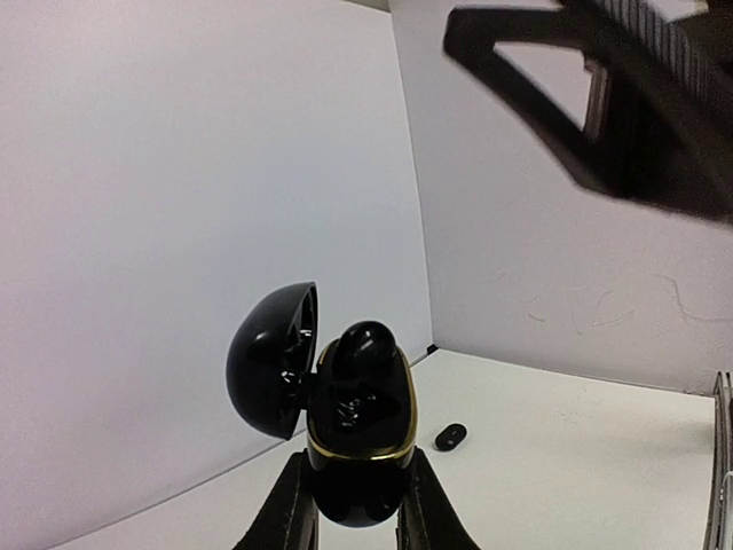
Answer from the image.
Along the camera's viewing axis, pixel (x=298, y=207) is 725mm out.
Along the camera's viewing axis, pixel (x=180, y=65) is 534mm out.
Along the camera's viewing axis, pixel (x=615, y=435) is 520mm out.
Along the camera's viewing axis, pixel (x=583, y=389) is 687mm out.
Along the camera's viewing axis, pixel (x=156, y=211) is 537mm out.
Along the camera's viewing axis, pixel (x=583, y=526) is 370mm out.
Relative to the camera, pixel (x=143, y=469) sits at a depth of 523mm.
